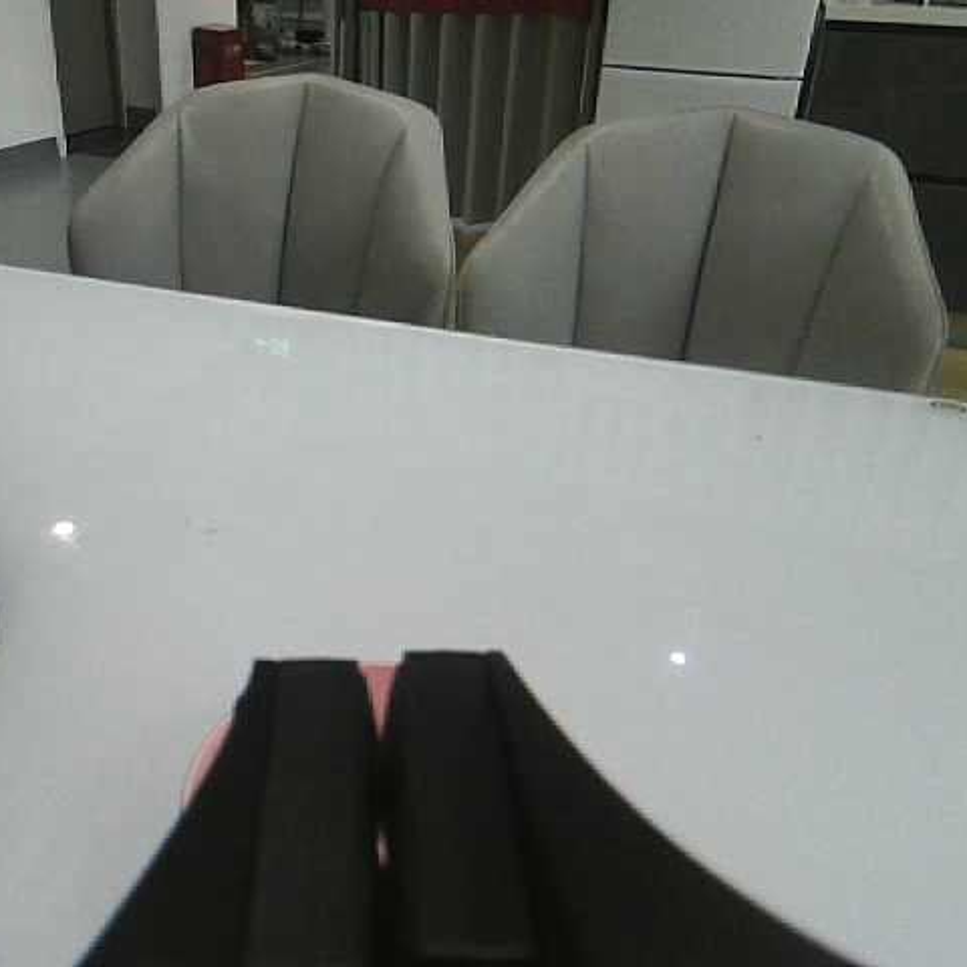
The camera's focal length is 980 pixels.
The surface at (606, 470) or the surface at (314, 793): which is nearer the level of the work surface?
surface at (606, 470)
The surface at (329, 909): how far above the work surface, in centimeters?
24.8
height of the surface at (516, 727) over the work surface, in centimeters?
24.4
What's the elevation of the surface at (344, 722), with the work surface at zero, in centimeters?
24.3
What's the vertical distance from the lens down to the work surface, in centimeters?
31.2
